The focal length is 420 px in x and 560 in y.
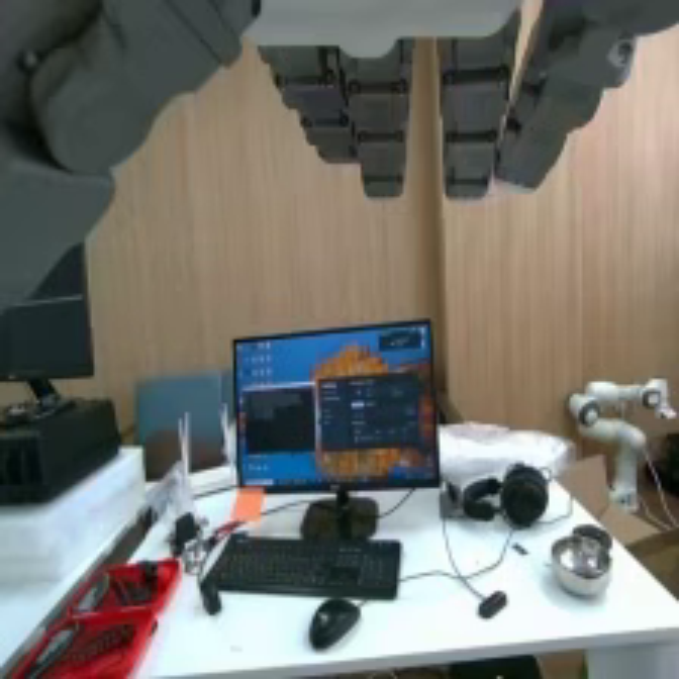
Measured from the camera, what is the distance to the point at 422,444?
41.73 inches

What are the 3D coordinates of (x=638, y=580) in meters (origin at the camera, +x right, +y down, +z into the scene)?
(0.585, 0.364, 0.819)

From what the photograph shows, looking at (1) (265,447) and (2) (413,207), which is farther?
(2) (413,207)

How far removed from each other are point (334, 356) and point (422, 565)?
43.9 centimetres

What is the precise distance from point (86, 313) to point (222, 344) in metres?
1.712

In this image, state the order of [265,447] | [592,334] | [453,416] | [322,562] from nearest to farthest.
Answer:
[322,562]
[265,447]
[453,416]
[592,334]

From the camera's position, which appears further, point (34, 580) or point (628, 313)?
point (628, 313)

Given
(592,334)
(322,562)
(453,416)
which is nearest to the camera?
(322,562)

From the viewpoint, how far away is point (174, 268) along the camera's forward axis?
2.754 m

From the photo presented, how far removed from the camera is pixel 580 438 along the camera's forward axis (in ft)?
8.593

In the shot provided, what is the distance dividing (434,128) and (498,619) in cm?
239.2

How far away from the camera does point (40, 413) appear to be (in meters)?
1.127

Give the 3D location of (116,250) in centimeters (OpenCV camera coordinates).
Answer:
(-151.5, -44.1, 275.3)

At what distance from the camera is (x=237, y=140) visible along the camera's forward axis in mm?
2693

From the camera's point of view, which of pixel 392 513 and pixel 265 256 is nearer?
pixel 392 513

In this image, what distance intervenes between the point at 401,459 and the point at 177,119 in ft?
7.937

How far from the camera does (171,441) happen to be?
2.481 metres

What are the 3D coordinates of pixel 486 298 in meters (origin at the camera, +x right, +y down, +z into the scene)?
(0.875, -0.182, 2.550)

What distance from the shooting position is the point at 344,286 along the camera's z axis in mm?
2753

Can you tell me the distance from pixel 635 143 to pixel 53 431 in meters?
3.164

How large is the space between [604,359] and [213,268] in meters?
2.568

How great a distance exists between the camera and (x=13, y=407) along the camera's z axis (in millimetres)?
1186

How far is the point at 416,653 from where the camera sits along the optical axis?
2.387ft
